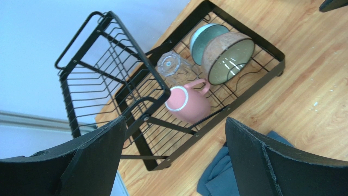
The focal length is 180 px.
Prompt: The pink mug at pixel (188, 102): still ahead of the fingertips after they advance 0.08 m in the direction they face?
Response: Yes.

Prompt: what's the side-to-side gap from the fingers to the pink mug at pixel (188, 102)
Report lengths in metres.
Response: 0.025 to the right

